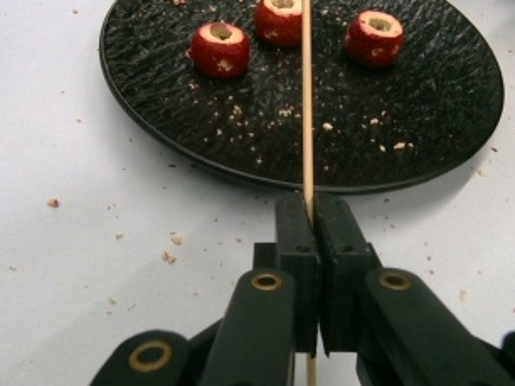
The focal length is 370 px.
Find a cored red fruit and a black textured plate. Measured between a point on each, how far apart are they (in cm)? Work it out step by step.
Cored red fruit: pixel (217, 53), depth ≈ 17.5 cm
Black textured plate: pixel (406, 117), depth ≈ 18.0 cm
Gap in the image plane ≈ 9.7 cm
Depth gap = 18.0 - 17.5 = 0.5 cm
Distance = √(gap in the image plane² + depth gap²) = √(9.7² + 0.5²) = 9.7 cm
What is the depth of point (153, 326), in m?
0.126
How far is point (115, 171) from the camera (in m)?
0.161
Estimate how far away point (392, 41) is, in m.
0.192
